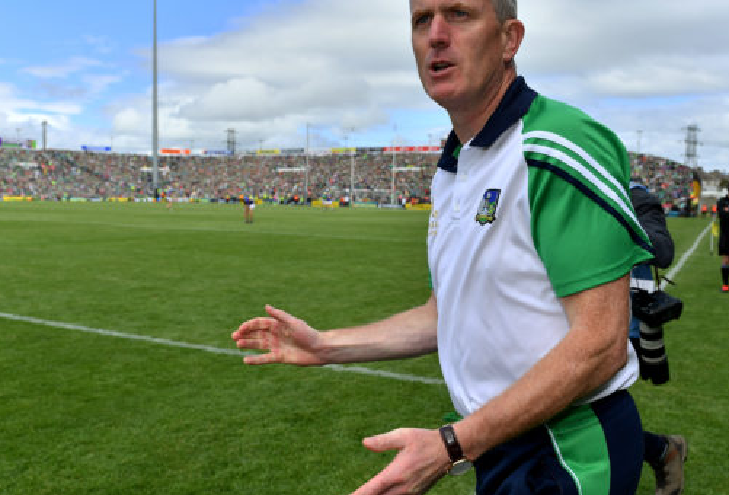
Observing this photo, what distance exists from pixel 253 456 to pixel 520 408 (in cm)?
324

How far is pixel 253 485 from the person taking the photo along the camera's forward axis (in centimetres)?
370

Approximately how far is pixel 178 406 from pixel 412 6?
4.26 meters

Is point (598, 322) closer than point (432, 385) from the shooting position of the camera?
Yes

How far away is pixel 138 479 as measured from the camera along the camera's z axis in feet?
12.4

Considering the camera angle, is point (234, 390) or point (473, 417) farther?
point (234, 390)

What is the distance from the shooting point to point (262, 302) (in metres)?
9.75

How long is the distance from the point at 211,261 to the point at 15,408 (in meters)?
9.70

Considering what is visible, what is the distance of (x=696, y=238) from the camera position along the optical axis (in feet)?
82.4

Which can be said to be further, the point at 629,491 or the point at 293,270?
the point at 293,270

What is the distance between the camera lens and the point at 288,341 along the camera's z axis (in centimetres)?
201

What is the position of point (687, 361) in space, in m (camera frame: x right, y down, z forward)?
(3.43, 1.21, 6.45)

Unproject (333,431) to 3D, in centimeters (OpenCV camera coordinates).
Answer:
(-22, 135, 453)

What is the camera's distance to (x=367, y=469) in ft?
12.7

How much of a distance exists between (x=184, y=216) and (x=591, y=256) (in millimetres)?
36510

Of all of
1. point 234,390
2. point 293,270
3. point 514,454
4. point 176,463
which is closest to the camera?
point 514,454

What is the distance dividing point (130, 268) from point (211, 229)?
1202 centimetres

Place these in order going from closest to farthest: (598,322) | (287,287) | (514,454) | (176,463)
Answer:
1. (598,322)
2. (514,454)
3. (176,463)
4. (287,287)

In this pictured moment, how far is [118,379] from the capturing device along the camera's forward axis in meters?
5.72

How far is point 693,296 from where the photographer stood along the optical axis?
10785 millimetres

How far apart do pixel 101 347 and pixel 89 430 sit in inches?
96.2

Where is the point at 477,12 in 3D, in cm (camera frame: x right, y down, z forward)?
(26, -54, 146)

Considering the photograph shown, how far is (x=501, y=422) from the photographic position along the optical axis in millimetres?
1248
